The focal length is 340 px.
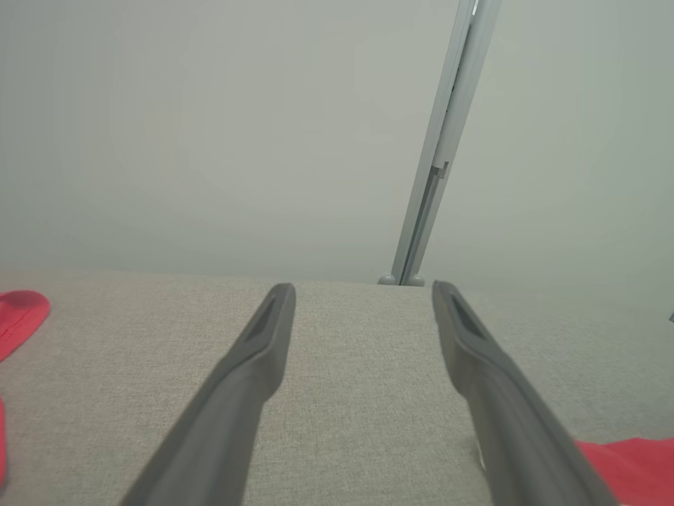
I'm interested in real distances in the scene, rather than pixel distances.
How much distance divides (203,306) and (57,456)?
16.8 centimetres

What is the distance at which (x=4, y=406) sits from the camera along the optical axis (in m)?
0.219

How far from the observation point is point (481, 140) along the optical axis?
0.674 meters

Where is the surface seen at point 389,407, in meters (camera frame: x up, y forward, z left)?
(-0.116, 0.253, -0.040)

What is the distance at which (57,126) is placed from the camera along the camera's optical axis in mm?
557

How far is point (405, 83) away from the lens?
0.609m

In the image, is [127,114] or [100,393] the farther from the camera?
[127,114]

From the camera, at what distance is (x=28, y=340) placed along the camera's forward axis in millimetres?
276

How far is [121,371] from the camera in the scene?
25.7 cm

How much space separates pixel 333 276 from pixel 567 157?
0.573 metres

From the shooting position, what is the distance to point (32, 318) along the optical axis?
29.6cm

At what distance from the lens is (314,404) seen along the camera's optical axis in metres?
0.248

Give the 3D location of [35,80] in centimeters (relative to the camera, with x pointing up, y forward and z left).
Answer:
(24.9, 52.8, 43.4)

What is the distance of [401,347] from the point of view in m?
0.322

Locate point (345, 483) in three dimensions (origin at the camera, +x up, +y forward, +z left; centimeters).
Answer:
(-13.7, 19.9, -0.5)

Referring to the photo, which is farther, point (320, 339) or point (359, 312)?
point (359, 312)

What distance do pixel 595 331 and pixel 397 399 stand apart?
33.0cm

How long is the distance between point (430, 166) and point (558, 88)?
0.296 metres

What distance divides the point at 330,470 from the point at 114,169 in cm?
59.3

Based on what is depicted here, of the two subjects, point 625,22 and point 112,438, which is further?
point 625,22

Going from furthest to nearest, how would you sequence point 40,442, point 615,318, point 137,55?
point 137,55
point 615,318
point 40,442

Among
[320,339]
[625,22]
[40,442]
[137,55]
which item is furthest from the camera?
[625,22]

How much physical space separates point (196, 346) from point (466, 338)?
0.867ft
